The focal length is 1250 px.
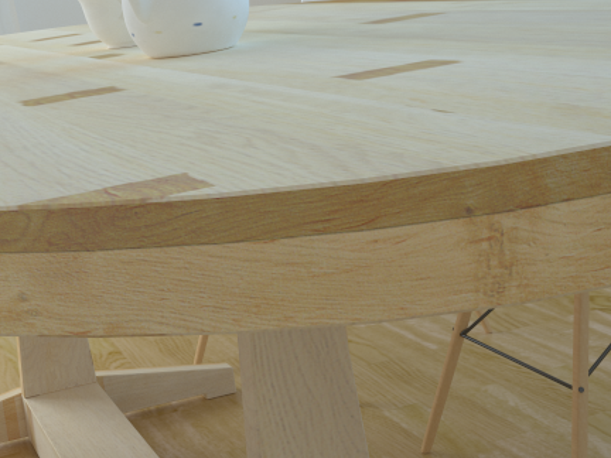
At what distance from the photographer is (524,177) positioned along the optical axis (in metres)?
0.58

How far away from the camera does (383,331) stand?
107 inches

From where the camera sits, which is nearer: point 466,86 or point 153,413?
point 466,86

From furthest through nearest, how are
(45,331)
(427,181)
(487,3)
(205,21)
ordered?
(487,3), (205,21), (45,331), (427,181)

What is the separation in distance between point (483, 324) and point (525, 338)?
9 centimetres

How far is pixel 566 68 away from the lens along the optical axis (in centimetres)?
86

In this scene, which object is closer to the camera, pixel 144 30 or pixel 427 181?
pixel 427 181

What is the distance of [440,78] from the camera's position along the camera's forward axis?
899mm

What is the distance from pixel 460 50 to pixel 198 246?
0.54 meters

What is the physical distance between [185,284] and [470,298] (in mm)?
130

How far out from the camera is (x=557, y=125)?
65 centimetres

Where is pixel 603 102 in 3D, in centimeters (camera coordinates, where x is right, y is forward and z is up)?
(16, 70, 7)

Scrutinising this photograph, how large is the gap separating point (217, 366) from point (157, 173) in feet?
5.94

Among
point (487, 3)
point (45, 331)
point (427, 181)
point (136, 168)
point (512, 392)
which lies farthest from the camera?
point (512, 392)

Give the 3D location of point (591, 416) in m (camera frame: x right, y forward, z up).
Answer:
(0.46, 2.18, -0.30)

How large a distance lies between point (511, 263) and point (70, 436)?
1.57 metres

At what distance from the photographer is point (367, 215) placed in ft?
1.90

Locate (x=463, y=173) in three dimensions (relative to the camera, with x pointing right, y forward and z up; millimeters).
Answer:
(70, 578, 26)

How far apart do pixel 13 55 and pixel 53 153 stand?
43.5 inches

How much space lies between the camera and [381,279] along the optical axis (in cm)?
58

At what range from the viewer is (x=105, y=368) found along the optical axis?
8.78 ft

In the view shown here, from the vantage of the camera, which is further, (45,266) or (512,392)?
(512,392)

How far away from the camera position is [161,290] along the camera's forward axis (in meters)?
0.60
